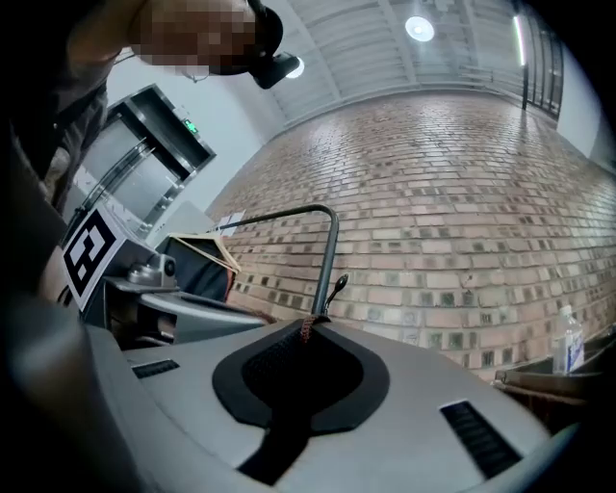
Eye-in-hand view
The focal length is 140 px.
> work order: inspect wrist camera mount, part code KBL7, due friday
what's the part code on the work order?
KBL7
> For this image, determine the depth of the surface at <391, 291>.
It's about 43.3 centimeters away.
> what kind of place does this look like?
it looks like an indoor space with a big brick wall and a white ceiling with lights.
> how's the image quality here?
it's a warped fisheye shot with dark corners, a bit soft, and the person's face is pixelated.
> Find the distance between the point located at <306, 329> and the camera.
10.0 centimeters or so.
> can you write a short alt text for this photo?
a fisheye view of a person with a blurred face leaning over grey equipment in a room with a brick wall.
